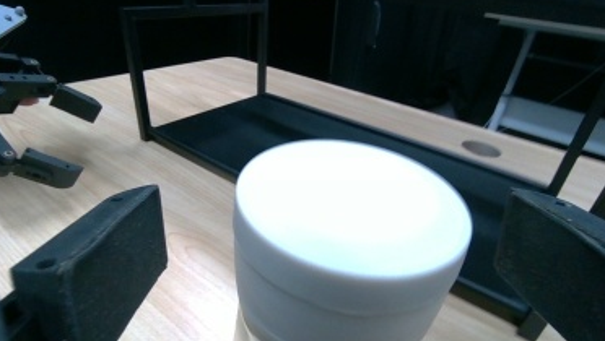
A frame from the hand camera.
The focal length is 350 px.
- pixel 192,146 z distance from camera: 33.6 centimeters
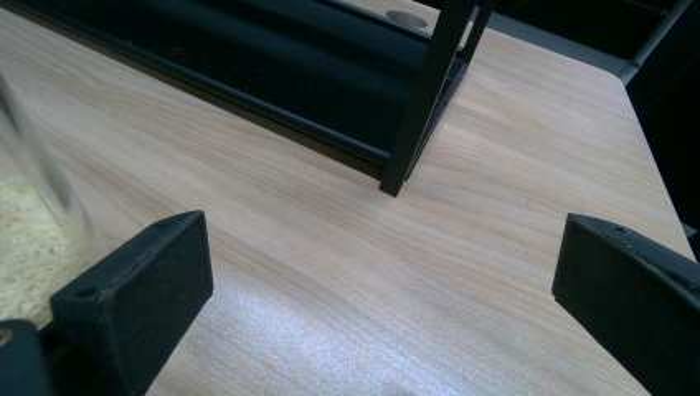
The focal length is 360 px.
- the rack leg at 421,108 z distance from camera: 17.3 centimeters
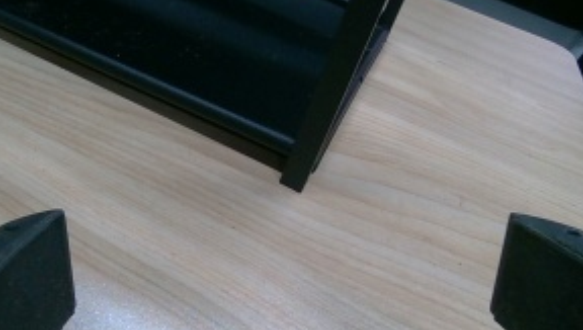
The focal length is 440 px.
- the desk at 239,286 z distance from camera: 15.6 centimeters
